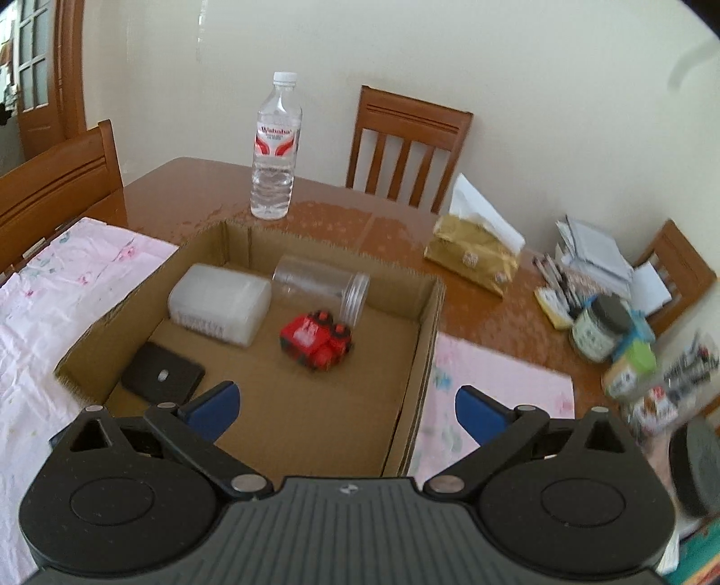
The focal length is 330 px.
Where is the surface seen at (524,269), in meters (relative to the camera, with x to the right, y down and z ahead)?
(0.299, -0.066, 0.511)

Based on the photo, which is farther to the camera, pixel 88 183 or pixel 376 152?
pixel 376 152

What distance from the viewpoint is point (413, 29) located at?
80.4 centimetres

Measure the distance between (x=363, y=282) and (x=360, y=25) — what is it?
107.3 cm

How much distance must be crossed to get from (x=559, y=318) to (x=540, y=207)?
2.914 ft

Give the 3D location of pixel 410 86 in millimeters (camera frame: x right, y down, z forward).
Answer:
(211, -757, 945)

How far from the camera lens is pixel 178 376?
25.1 cm

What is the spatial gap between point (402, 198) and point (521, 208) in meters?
0.464

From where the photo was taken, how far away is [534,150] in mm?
959

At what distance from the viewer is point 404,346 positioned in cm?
33.1

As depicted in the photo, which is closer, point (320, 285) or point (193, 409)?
point (193, 409)

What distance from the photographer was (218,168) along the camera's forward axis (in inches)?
23.75

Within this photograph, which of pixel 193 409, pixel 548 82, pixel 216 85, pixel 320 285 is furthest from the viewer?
pixel 216 85

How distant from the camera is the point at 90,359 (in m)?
0.207

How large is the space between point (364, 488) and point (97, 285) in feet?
1.384

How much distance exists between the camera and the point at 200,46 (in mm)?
972

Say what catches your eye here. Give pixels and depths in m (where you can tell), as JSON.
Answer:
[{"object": "water bottle", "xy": [275, 148]}, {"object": "white plastic case", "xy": [218, 303], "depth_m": 0.280}, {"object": "clear jar", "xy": [321, 287]}]

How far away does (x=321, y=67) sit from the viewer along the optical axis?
3.184ft
